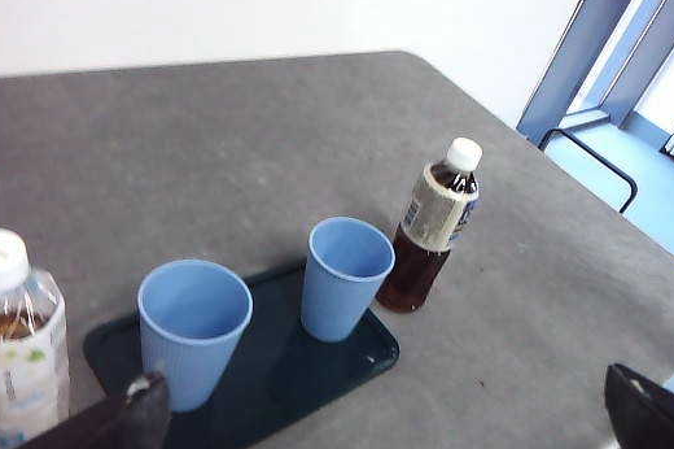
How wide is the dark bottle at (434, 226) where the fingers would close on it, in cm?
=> About 5.7 cm.
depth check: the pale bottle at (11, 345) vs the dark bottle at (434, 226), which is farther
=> The dark bottle.
